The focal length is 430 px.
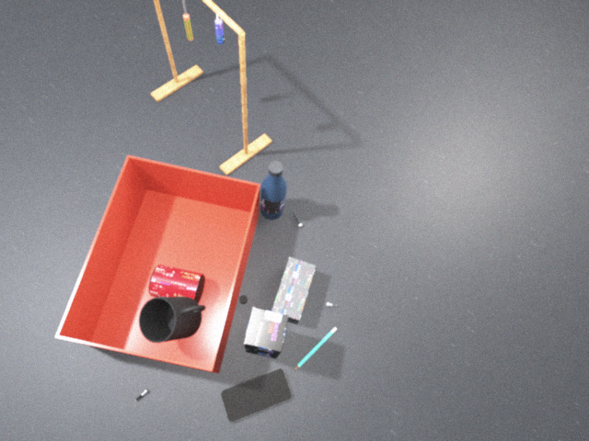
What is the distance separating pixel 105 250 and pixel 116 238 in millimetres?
52

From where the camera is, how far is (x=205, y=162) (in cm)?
115.0

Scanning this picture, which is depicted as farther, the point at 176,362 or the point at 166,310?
the point at 166,310

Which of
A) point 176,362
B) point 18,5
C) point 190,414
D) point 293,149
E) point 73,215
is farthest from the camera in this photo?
point 18,5

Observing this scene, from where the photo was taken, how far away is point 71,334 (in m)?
0.86

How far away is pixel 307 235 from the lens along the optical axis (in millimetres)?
1099

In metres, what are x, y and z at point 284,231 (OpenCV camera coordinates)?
(-0.025, 0.027, 1.098)

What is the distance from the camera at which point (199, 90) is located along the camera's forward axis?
48.44 inches

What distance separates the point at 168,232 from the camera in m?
1.07

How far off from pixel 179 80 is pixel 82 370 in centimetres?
79.5

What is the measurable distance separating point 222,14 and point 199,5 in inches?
26.41

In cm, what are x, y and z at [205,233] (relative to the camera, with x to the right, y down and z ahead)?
(-22.2, 3.3, 107.4)

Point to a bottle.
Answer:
[273, 192]

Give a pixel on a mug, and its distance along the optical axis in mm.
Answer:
(163,318), 941 mm

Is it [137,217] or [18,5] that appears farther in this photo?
[18,5]

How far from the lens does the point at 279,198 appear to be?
3.246 feet

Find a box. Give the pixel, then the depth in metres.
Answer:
(265, 333), 0.797 metres

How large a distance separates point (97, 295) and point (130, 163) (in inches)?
11.84

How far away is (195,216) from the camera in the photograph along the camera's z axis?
1.09 metres

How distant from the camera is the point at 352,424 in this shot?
37.28 inches
